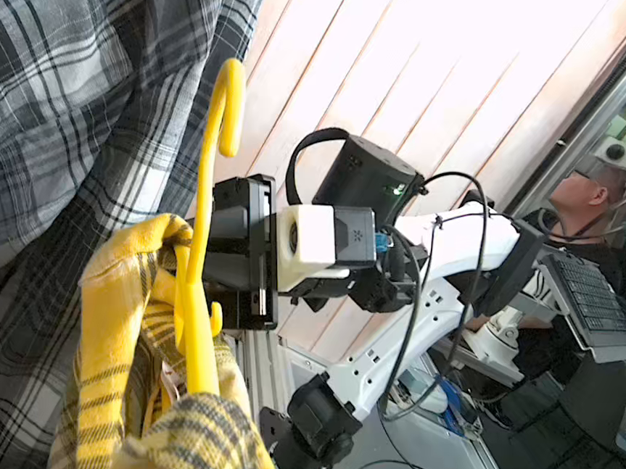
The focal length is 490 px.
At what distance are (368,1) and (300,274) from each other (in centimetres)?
61.6

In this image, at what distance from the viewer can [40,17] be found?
0.223 meters

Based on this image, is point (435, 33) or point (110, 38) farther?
point (435, 33)

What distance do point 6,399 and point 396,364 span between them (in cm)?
45.9

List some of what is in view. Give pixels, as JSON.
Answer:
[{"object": "yellow shirt", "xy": [100, 375]}]

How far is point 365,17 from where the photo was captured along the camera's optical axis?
79.2 centimetres

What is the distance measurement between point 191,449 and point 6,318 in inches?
11.56

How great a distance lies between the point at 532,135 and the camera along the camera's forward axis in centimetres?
92.1

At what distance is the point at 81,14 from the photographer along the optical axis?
0.781 ft

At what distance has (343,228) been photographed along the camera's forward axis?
0.905ft

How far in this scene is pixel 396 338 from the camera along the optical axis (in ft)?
2.154

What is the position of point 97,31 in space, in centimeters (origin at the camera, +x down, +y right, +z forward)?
(-10.6, -12.0, 24.9)

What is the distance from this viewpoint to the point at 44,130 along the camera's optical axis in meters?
0.264

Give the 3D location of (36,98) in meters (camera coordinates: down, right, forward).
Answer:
(-0.071, -0.154, 0.245)

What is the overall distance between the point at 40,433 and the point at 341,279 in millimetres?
237

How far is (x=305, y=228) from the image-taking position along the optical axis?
27.7 centimetres

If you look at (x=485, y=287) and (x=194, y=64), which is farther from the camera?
(x=485, y=287)
